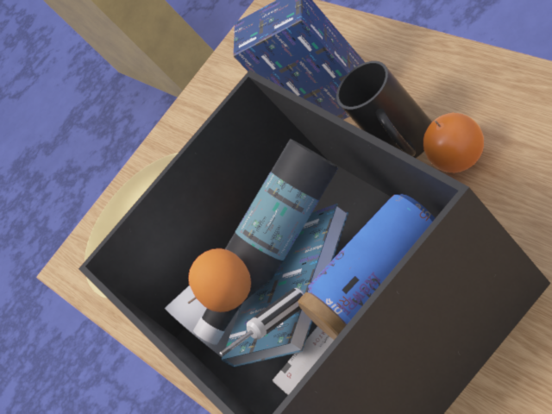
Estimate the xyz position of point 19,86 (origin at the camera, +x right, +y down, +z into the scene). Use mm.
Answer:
(-751, -352, 3685)

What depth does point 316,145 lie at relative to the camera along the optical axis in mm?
1509

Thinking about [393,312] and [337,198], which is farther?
[337,198]

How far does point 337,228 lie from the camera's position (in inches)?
52.62

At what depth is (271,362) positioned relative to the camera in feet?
4.598

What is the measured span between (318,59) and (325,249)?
0.285 m

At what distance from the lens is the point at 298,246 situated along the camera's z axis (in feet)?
4.443

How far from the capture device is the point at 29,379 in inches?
111.93

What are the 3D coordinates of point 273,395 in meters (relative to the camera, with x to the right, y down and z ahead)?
(-0.002, 0.205, 1.371)

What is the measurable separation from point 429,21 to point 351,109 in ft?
4.528

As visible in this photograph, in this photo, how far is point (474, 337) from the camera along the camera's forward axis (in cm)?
121.0

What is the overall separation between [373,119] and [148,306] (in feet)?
1.133

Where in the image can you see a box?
[297,51]

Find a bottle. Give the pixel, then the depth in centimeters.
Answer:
(272, 224), 131.8 centimeters

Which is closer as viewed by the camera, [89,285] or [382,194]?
[382,194]

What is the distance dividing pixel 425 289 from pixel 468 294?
0.055m

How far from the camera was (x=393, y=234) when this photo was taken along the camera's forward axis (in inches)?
48.26

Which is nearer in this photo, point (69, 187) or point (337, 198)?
point (337, 198)

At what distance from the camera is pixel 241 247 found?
1326 millimetres
